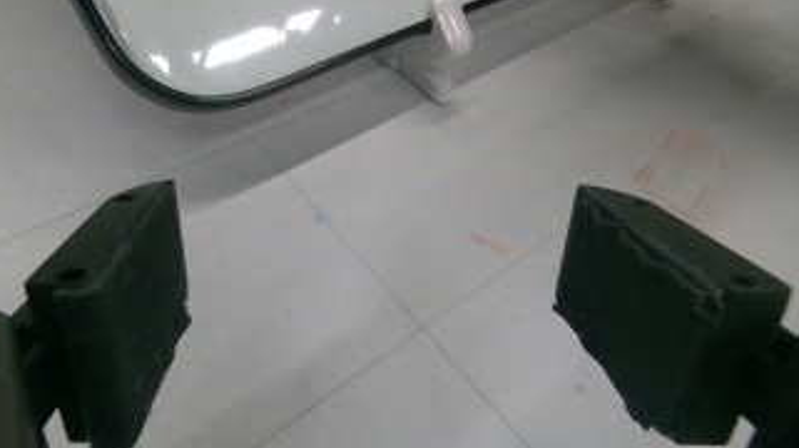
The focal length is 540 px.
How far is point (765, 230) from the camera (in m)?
0.205
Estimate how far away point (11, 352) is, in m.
0.068
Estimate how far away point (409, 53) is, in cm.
21.3
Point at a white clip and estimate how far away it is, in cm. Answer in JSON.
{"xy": [416, 56], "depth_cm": 21.1}
